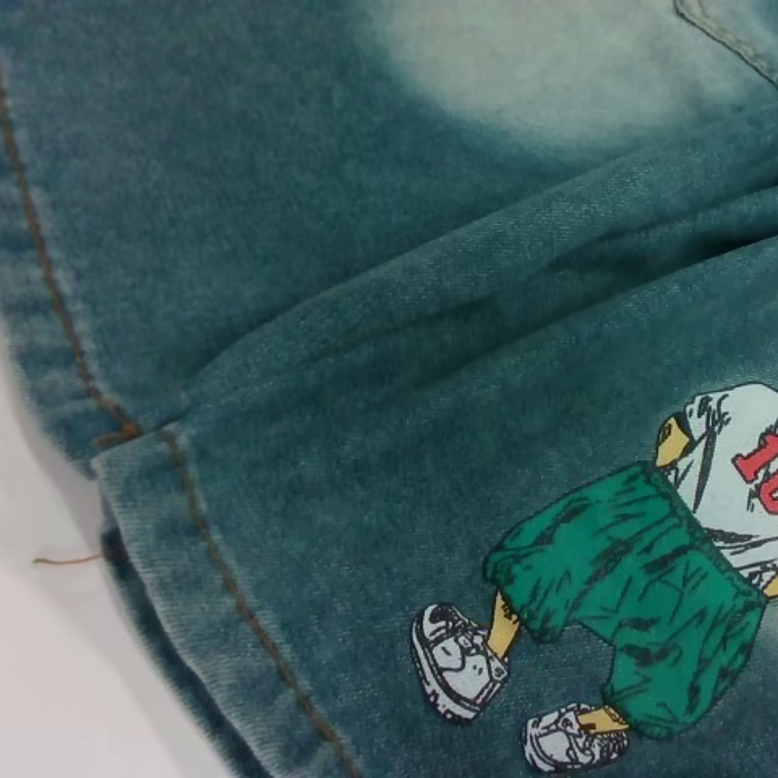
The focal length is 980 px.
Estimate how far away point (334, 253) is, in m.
0.263
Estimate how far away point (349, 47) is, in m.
0.302
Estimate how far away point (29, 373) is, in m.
0.222
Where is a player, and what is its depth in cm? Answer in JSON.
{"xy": [683, 568], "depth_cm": 24.3}
